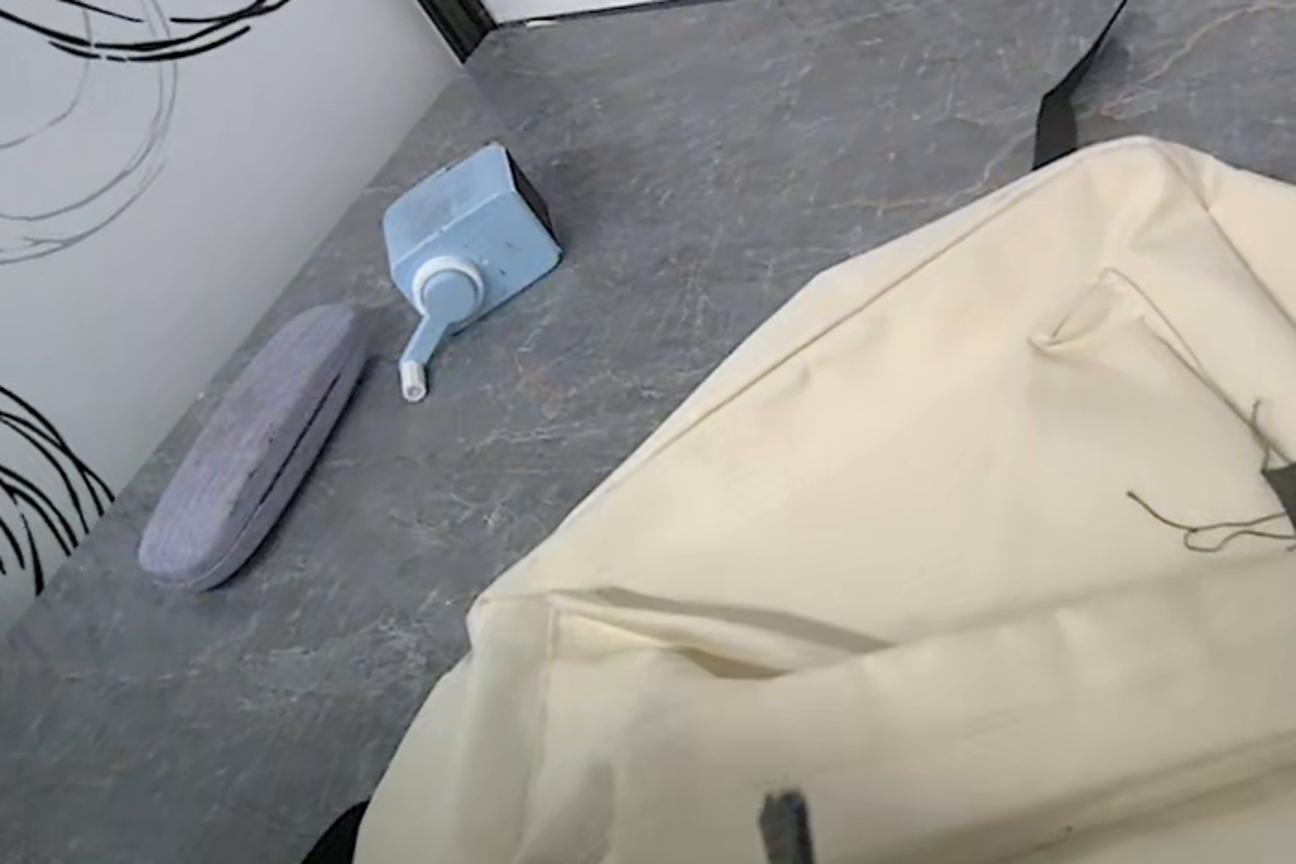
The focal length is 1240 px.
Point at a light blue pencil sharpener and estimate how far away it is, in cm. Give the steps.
Location: (468, 228)
Edges: (390, 208), (490, 309)
Size in pixels = √((490 − 390)² + (309 − 208)²) = 142 px
Physical size ≈ 7.5 cm
Distance = focal length × physical size ÷ size in pixels = 1240 × 7.5 ÷ 142 = 65.5 cm
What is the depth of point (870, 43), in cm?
68.3
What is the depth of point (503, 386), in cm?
62.2
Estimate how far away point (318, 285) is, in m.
0.770
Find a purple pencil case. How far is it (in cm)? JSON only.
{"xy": [259, 444], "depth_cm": 61.5}
